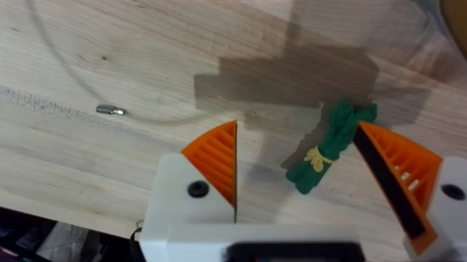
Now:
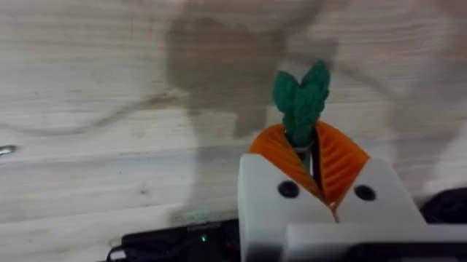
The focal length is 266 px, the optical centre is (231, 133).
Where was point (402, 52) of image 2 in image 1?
out of view
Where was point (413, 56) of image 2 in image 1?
out of view
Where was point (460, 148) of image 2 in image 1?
out of view
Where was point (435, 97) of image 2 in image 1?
out of view
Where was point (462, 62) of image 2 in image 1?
out of view
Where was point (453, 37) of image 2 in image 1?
out of view
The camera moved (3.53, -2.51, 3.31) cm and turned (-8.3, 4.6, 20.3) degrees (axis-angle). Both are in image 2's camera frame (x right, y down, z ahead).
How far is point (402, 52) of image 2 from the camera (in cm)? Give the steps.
Same point in image 1: out of view, so can't triangulate
Depth ≈ 20.9 cm
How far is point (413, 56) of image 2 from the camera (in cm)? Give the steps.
Same point in image 1: out of view, so can't triangulate
Depth ≈ 21.4 cm
